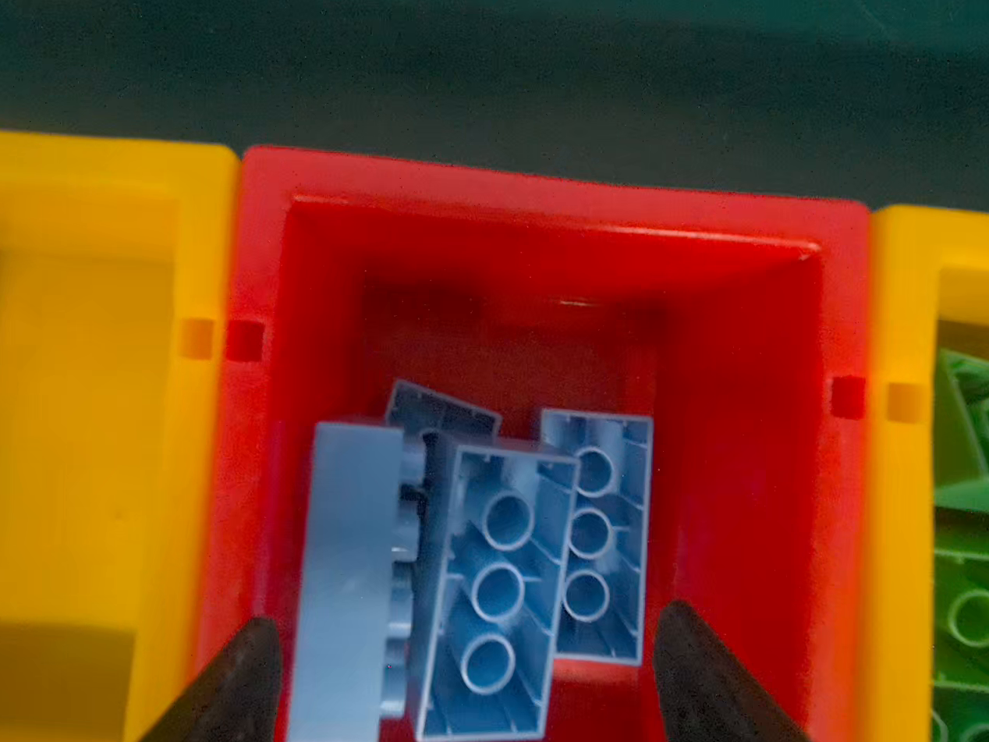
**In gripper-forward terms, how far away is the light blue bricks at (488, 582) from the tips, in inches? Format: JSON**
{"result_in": 0.9}

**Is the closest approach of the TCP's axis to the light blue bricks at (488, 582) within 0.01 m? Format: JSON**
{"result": false}

